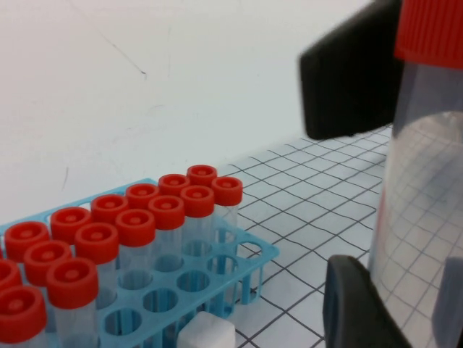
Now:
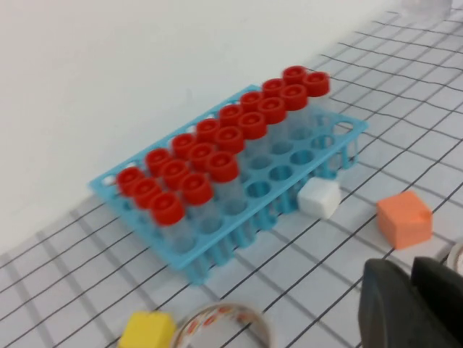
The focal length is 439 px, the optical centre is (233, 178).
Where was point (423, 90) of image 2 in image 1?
[335, 222]
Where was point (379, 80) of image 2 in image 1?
[289, 202]
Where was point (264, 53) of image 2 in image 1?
[171, 147]
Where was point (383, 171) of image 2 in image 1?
[289, 314]
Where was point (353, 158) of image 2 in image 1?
[255, 290]
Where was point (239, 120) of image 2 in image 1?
[118, 217]
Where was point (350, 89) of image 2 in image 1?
[258, 206]
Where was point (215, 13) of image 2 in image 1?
[122, 89]
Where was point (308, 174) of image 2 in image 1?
[197, 307]
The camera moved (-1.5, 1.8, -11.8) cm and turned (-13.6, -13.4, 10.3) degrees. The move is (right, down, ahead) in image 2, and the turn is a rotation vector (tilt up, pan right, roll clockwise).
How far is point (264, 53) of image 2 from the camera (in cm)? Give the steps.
Match in image 1: (171, 147)
Lens distortion: small
Without the rotation = (171, 147) rotated by (13.6, 13.4, -10.3) degrees = (259, 42)
Parallax in y = 42 - 53 = -11 px
Pixels from centre = 42 - 178 = -136 px
Depth = (focal length * move down - pixels from centre * move ahead) / parallax = (439 * 1.8 - (-136) * (-11.8)) / (-11) = (790.2 - 1604.8) / (-11) = -814.6 / (-11) = 74.1 cm
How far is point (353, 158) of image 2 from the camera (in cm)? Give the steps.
Match in image 1: (255, 290)
Lens distortion: small
Without the rotation = (255, 290) rotated by (13.6, 13.4, -10.3) degrees = (370, 171)
Parallax in x = 370 - 353 = 17 px
Pixels from centre = 370 - 233 = 137 px
Depth = (focal length * move right - pixels from centre * move ahead) / parallax = (439 * (-1.5) - 137 * (-11.8)) / 17 = (-658.5 - (-1616.6)) / 17 = 958.1 / 17 = 56.4 cm
